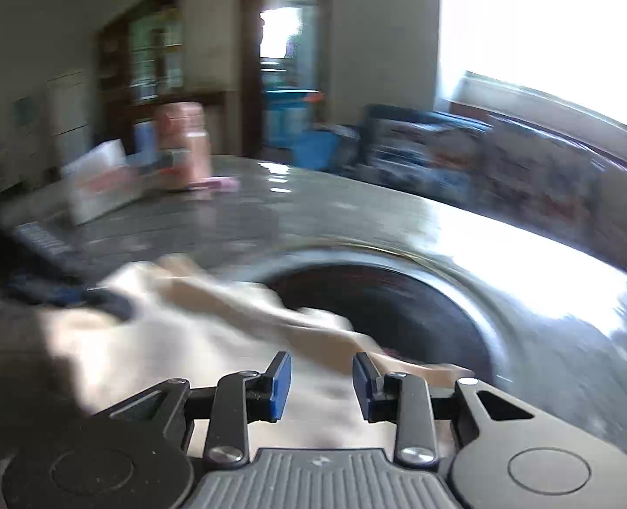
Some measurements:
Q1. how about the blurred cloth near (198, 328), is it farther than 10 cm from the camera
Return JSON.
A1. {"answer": true}

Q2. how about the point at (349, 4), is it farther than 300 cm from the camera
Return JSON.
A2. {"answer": false}

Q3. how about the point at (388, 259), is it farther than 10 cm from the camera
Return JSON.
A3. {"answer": true}

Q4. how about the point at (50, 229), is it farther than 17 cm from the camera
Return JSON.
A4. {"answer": true}

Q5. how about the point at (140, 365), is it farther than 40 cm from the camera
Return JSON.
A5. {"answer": false}

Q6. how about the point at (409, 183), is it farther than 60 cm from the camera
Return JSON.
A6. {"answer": true}

